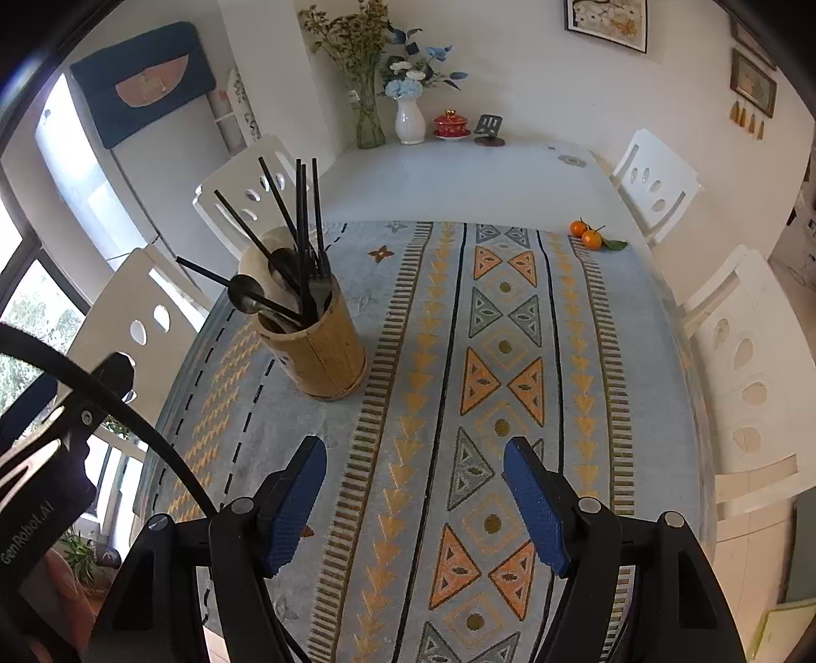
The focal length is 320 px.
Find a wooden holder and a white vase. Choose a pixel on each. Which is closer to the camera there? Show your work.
Wooden holder: pixel (324, 357), depth ≈ 27.9 cm
White vase: pixel (409, 125), depth ≈ 72.2 cm
Comparison: 27.9 < 72.2
Closer to the camera: wooden holder
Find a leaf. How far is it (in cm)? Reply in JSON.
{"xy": [616, 245], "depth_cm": 43.0}
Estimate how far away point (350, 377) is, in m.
0.327
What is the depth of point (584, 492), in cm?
25.2
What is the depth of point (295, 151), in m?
0.763
